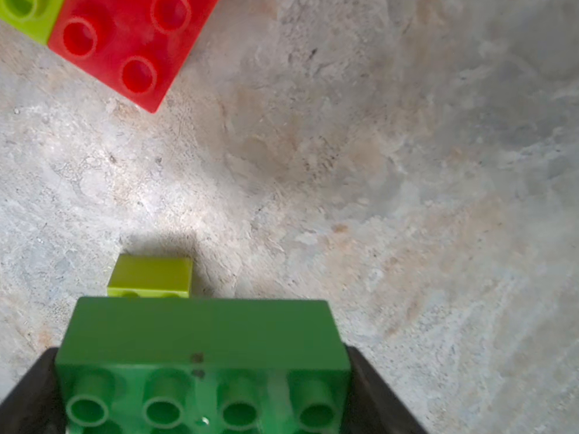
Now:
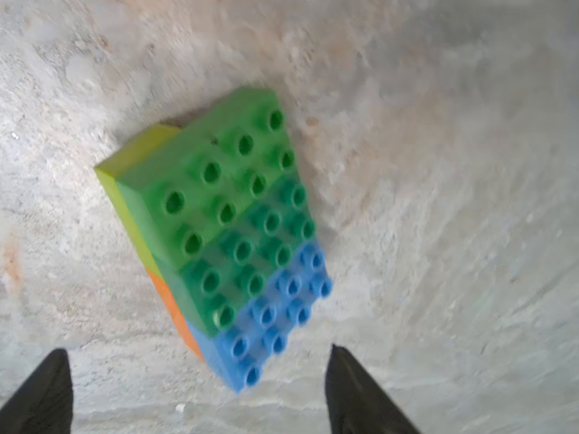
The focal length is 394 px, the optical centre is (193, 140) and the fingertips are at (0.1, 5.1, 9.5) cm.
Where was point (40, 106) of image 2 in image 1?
[59, 215]
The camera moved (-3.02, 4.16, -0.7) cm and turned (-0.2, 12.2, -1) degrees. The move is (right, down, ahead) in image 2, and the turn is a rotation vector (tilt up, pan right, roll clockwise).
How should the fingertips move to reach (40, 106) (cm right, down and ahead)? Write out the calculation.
Same point in image 1: (59, 215)
Lens distortion: small
Corrected for the turn = (59, 215) rotated by (0.2, -12.2, 1) degrees = (-45, 218)
Parallax in y = 218 − 106 = 112 px
Pixels from centre = 218 − 140 = 78 px
Depth = (focal length × move down − pixels from centre × move ahead) / parallax = (394 × 4.16 − 78 × (-0.7)) / 112 = (1639.04 − (-54.6)) / 112 = 1693.64 / 112 = 15.1 cm
Right of the camera = (x − centre x) × depth / focal length = (40 − 193) × 15.1 / 394 = -5.9 cm
Down from the camera = (y − centre y) × depth / focal length = (106 − 140) × 15.1 / 394 = -1.3 cm
Offset = (right, down, depth) − fingertips = (-5.9, -1.3, 15.1) − (0.1, 5.1, 9.5) = (-6.0, -6.4, 5.6) cm
Would the fingertips close on that exact spot? no
